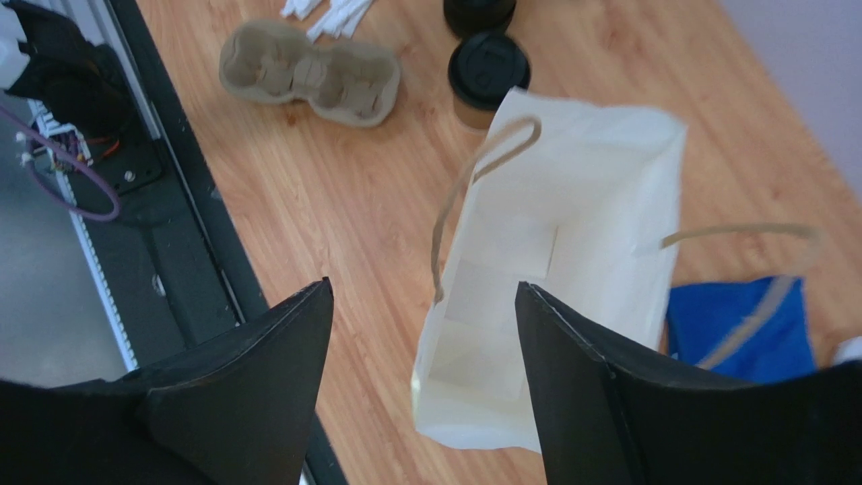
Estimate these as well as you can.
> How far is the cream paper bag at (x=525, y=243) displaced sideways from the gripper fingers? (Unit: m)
right by 0.117
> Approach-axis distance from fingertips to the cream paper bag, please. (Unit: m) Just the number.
0.240
